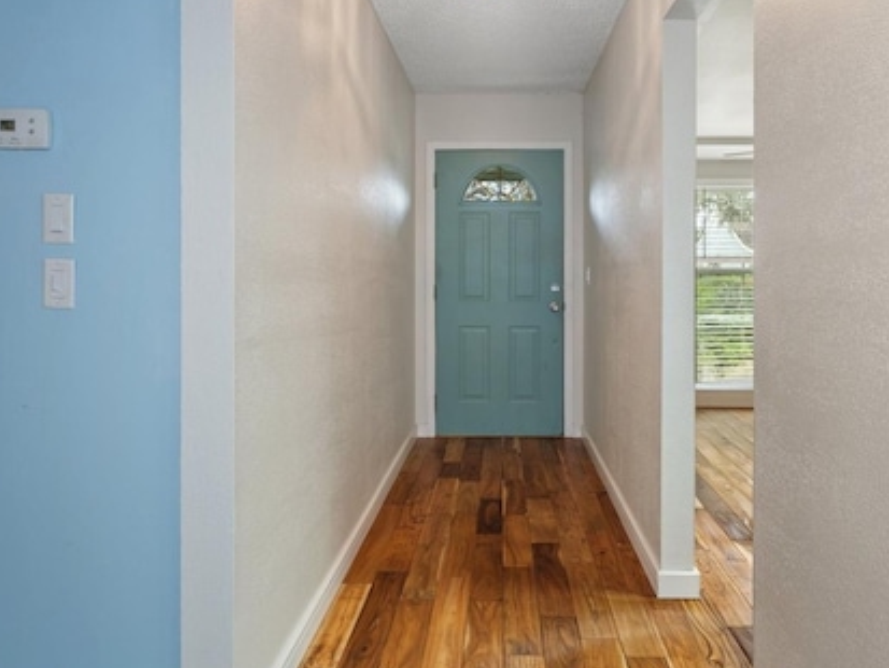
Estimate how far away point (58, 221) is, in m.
1.639
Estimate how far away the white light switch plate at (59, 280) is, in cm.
164.2
